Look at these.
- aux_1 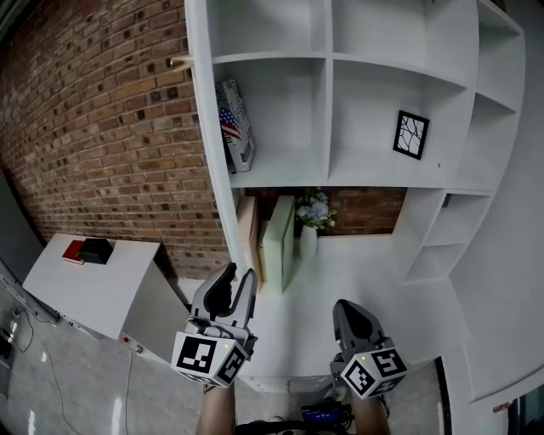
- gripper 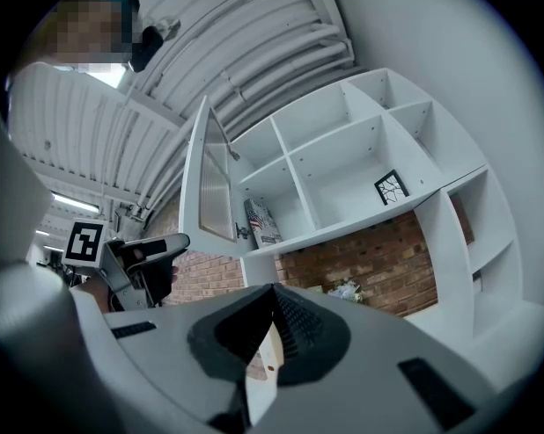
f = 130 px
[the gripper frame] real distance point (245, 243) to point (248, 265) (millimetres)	90
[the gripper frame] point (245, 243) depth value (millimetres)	516
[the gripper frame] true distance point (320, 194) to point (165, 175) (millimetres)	1837
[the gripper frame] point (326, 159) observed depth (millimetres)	520
